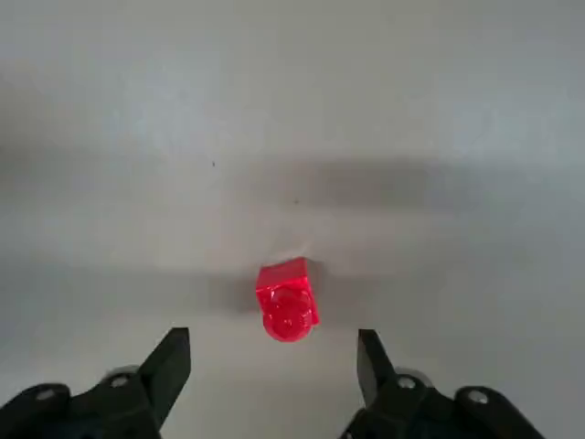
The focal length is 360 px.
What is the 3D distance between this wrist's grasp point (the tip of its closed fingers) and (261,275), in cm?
7.1

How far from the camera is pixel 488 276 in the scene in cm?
24.0

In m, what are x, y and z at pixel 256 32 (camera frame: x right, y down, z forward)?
(-0.022, -0.113, 0.207)

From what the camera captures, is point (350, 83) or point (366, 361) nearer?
point (366, 361)

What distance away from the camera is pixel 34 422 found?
8.7 centimetres

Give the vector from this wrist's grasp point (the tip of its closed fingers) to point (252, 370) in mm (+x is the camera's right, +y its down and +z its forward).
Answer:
(-21, 53, 95)

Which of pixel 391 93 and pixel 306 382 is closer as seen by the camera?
pixel 391 93

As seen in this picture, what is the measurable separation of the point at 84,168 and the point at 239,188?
0.098 metres

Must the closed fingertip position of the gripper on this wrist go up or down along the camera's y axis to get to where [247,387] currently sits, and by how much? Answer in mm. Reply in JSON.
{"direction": "down", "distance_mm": 66}

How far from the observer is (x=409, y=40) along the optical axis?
0.209 metres

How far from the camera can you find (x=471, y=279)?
0.241 metres

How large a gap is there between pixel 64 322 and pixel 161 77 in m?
0.177

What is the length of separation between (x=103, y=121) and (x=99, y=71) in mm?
28

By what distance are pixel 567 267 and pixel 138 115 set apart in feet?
0.979

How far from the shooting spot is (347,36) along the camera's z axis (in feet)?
0.684

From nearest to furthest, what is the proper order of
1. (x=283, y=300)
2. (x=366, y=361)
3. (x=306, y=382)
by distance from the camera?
(x=366, y=361), (x=283, y=300), (x=306, y=382)

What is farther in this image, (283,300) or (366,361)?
(283,300)

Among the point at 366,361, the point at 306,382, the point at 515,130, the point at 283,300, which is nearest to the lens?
the point at 366,361

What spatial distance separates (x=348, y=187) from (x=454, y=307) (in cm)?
11.3

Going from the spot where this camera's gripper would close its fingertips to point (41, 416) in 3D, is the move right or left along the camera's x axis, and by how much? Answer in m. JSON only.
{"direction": "left", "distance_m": 0.056}

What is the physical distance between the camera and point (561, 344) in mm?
252

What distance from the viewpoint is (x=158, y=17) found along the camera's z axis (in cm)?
20.4

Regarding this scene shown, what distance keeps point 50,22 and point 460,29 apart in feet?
0.786

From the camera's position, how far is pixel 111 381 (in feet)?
0.329

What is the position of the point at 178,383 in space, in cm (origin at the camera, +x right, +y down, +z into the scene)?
(-4.3, 5.9, 13.2)

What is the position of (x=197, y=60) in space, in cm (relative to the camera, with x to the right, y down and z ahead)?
(-5.7, -9.7, 21.0)

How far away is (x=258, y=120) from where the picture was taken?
8.55 inches
